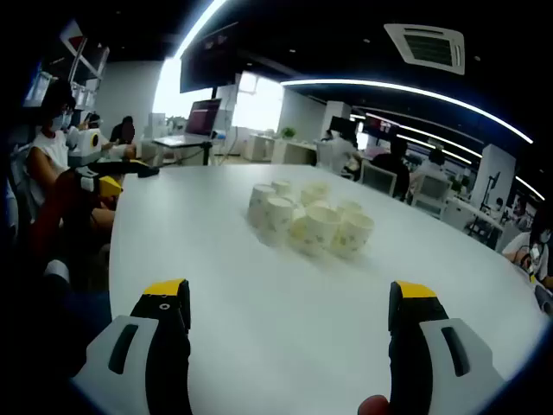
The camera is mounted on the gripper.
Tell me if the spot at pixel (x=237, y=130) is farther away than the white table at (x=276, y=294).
yes
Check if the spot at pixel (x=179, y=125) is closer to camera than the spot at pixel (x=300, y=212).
no
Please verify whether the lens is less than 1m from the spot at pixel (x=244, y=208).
yes
